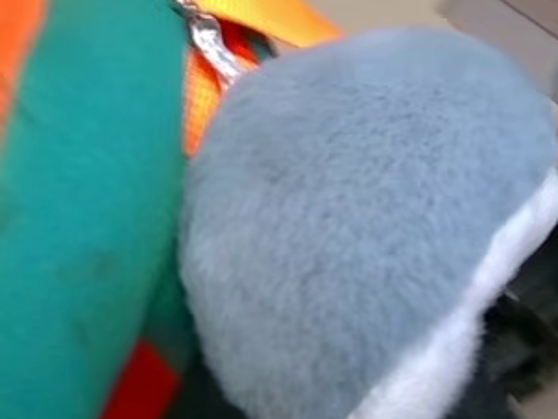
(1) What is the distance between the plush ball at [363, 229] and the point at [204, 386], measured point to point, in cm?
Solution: That's roughly 3.0 cm.
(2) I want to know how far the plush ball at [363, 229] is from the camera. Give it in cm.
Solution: Its depth is about 9.7 cm.
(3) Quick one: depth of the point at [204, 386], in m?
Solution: About 0.097 m.
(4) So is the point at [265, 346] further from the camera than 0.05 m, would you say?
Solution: yes
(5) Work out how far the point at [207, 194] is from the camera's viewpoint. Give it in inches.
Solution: Its depth is about 4.4 in.
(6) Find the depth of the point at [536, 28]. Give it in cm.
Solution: That's 15.5 cm.
